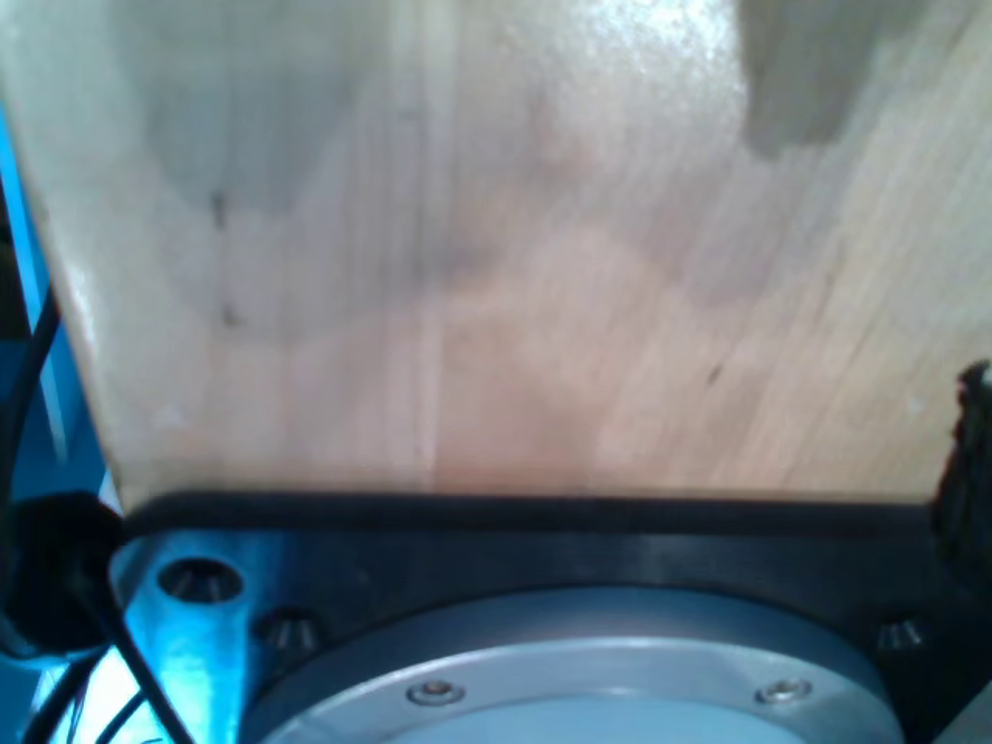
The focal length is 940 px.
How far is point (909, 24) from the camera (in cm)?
8.9
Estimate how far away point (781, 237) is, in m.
0.10
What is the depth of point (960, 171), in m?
0.10
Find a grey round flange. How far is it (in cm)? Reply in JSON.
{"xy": [597, 647], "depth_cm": 13.4}
